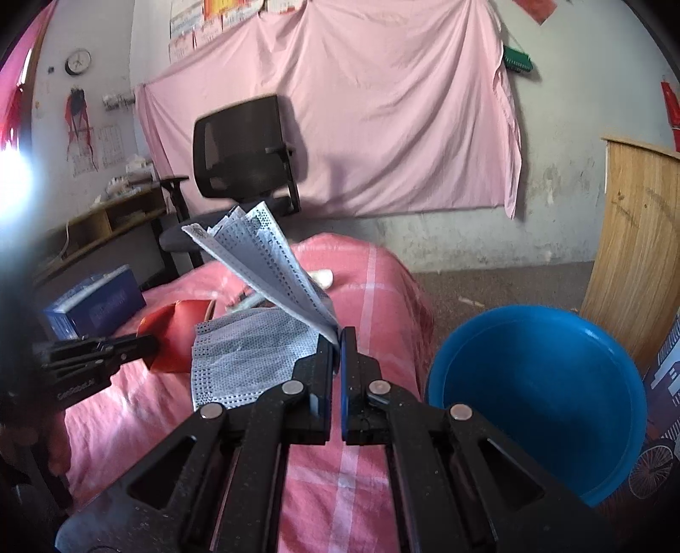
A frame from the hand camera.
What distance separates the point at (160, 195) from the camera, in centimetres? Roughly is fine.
116 cm

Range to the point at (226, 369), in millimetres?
123 mm

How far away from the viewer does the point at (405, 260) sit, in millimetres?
1295 mm

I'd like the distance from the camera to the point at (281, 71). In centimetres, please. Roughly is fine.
93 cm

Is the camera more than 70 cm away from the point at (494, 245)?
yes

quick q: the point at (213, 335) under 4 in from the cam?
no

